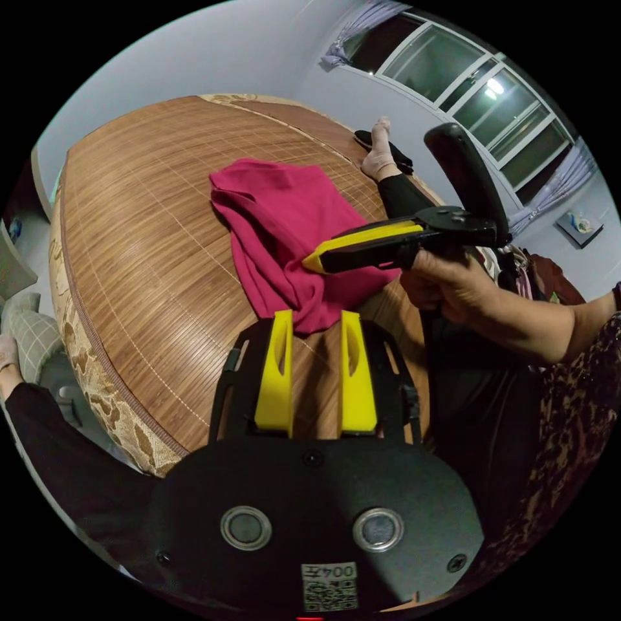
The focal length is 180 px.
camera range to the surface at <220, 342> - 19.1 centimetres
the surface at <356, 191> distance to camera - 45.7 centimetres
the surface at <383, 312> observed depth - 31.7 centimetres
nearer of the surface at <232, 251> and the surface at <416, 336> - the surface at <232, 251>
camera depth of the surface at <449, 440> - 24.3 centimetres
true distance the surface at <306, 207> to the surface at <449, 440> - 53.3 centimetres
estimated depth of the surface at <306, 207> - 31.4 centimetres
